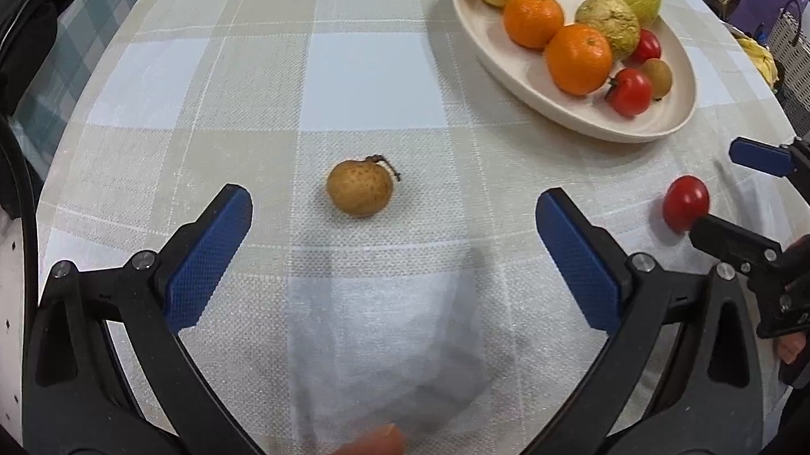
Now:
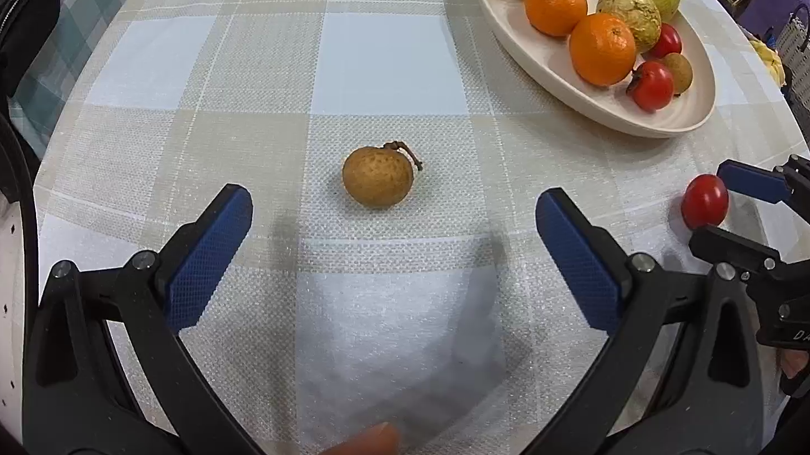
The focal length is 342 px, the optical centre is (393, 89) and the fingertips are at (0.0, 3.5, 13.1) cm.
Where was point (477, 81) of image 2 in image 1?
[456, 95]
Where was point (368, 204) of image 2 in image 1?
[353, 213]
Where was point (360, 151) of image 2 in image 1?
[343, 164]
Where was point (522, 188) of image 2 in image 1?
[500, 196]
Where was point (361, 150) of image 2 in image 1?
[344, 163]
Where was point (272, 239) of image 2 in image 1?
[265, 248]
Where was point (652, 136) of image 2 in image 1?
[630, 141]
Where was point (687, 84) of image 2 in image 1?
[666, 88]
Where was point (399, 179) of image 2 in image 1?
[379, 189]
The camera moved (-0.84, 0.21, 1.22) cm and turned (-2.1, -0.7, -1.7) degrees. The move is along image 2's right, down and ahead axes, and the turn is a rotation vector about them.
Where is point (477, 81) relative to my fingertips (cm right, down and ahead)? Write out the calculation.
Same point in image 1: (456, 95)
Lens distortion: small
With the camera's turn undone = (456, 95) rotated by (2.1, 0.7, 1.7) degrees = (460, 84)
Shift in x = 460 - 477 = -17 px
Pixels from centre = 460 - 393 = 67 px
Depth = (focal length * move right - pixels from centre * move ahead) / shift = (342 * (-0.84) - 67 * 1.22) / (-17) = (-287.28 - 81.74) / (-17) = -369.02 / (-17) = 21.7 cm
Right of the camera: about 5.5 cm
Down from the camera: about -0.5 cm
From the fingertips = (right, down, depth) - fingertips = (5.5, -0.5, 21.7) - (0.0, 3.5, 13.1) = (5.5, -4.0, 8.6) cm
If I closed now, would that point be between the fingertips? no
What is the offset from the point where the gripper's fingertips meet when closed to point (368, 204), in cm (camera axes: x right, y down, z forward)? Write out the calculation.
Same point in image 1: (353, 213)
Lens distortion: too large to triangulate
Estimated depth: about 14.2 cm
Right of the camera: about -1.1 cm
Down from the camera: about 5.0 cm
From the fingertips = (right, down, depth) - fingertips = (-1.1, 5.0, 14.2) - (0.0, 3.5, 13.1) = (-1.1, 1.5, 1.1) cm
If I closed now, would that point be between the fingertips? maybe
